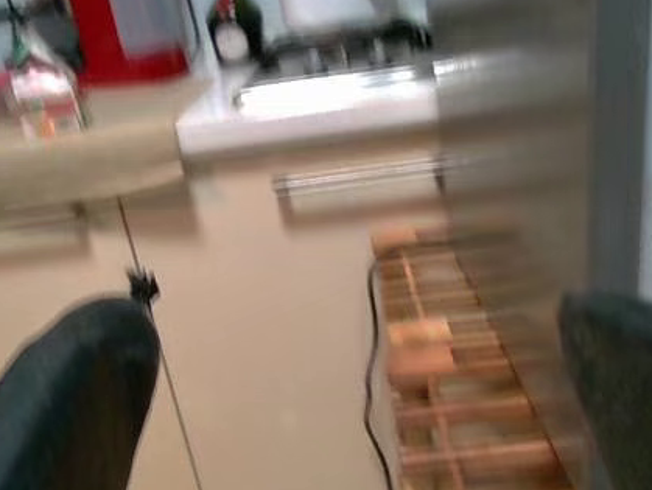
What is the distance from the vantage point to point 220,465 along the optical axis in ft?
2.98

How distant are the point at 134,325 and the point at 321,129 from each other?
24.38 inches

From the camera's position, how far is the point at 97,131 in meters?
0.70

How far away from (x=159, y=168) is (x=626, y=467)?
2.184 ft

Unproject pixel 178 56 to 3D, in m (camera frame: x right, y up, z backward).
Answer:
(-0.246, 0.312, -1.045)

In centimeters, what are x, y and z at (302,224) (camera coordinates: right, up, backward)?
(-2.8, 2.4, -75.0)

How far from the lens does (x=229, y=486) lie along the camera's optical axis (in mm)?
923

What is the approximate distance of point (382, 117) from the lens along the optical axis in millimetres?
688

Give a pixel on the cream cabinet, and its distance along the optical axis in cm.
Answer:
(274, 341), 81.7 cm

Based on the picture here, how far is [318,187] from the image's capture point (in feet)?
2.37

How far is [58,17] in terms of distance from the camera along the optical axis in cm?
104.5

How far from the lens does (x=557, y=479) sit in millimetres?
380

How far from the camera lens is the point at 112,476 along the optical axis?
0.08 metres

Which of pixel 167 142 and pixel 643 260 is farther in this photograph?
pixel 167 142

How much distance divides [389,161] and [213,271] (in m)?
0.25

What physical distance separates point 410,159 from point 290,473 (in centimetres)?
49.0

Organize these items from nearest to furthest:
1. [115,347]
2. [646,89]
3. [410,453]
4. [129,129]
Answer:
[115,347] → [646,89] → [410,453] → [129,129]

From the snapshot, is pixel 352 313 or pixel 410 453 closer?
pixel 410 453
